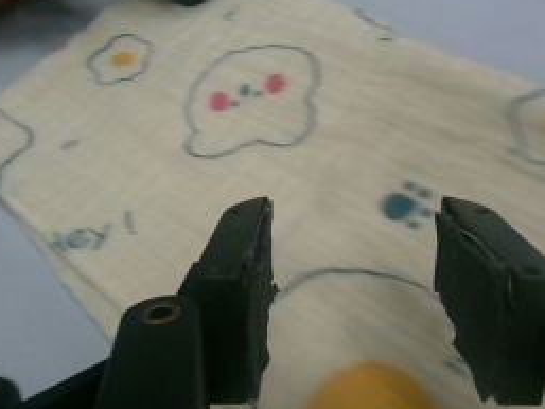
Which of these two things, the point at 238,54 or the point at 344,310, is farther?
the point at 238,54

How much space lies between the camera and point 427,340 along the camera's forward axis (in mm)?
127

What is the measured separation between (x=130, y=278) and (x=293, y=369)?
0.212 ft

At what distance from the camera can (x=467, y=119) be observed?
0.160 m

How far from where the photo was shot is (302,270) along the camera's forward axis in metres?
0.146

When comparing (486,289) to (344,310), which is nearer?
(486,289)

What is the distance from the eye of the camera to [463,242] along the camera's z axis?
8.2 centimetres

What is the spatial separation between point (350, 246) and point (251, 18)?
12.5cm

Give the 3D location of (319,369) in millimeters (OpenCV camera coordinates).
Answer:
(14, 47, 130)

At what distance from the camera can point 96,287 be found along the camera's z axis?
0.162 meters

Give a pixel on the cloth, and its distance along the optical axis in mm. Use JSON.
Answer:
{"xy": [376, 145], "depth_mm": 164}

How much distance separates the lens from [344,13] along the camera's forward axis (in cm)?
20.2

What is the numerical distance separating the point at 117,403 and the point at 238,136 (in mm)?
136

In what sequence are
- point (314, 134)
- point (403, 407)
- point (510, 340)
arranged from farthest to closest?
point (314, 134), point (403, 407), point (510, 340)

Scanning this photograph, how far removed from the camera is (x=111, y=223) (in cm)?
17.3

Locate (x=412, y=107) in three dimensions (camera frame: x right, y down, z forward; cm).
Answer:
(5.3, -3.6, 16.8)

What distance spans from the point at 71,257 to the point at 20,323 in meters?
0.026

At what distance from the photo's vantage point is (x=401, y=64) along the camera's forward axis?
180 millimetres
